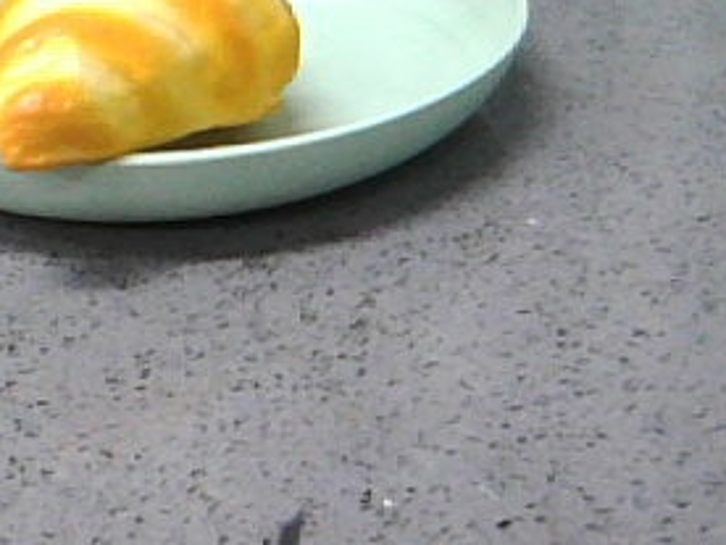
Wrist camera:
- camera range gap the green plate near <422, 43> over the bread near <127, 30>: 111mm
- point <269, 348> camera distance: 268mm
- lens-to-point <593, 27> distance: 427mm
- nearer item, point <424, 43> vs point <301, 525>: point <301, 525>
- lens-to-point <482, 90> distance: 328mm
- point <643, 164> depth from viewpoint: 339mm
